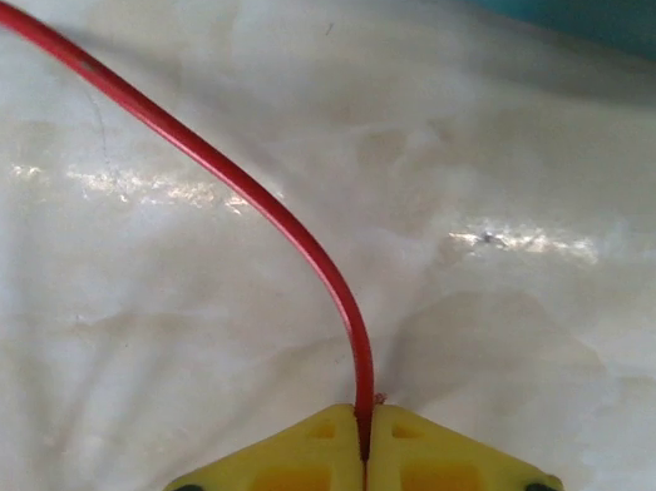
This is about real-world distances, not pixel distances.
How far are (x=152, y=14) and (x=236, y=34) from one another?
16 millimetres

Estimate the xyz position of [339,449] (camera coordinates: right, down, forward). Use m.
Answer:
(0.002, 0.030, 0.073)

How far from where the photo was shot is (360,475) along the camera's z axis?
0.067 meters

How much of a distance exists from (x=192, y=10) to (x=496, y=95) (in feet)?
0.189

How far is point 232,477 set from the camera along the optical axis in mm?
67

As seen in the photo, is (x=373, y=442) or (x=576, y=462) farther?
(x=576, y=462)

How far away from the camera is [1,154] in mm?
96

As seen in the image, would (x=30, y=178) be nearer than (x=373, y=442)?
No

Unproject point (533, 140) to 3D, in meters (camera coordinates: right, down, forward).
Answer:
(0.039, -0.020, 0.090)

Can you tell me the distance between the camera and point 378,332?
0.096 metres

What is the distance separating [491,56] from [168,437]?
0.097 m

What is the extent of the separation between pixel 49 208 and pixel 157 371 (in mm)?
37

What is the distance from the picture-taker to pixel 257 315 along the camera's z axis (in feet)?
0.317

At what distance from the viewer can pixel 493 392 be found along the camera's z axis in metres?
0.096

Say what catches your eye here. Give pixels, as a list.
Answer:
- red strand [271, 209]

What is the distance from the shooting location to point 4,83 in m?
0.094

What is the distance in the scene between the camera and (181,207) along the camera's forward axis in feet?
0.312
